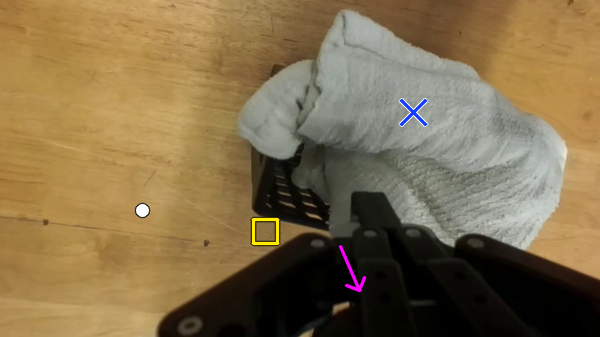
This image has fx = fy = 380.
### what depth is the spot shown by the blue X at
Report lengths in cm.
17.9cm

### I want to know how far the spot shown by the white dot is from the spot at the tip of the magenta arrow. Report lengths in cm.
28.4cm

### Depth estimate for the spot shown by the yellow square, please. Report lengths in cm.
34.8cm

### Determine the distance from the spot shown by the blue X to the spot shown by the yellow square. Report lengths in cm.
20.8cm

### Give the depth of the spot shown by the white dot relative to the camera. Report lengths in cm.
32.8cm

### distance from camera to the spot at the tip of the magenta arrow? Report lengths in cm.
8.6cm

